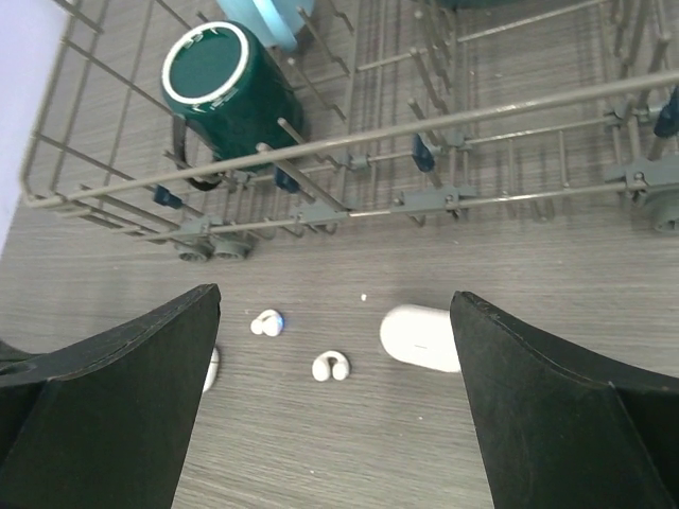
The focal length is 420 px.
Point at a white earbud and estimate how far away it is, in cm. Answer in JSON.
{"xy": [321, 370], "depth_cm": 31.1}
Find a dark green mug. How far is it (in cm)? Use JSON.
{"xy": [223, 82], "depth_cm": 28.4}
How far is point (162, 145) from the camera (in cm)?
49.3
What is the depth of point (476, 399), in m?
0.124
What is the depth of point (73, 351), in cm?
8.8
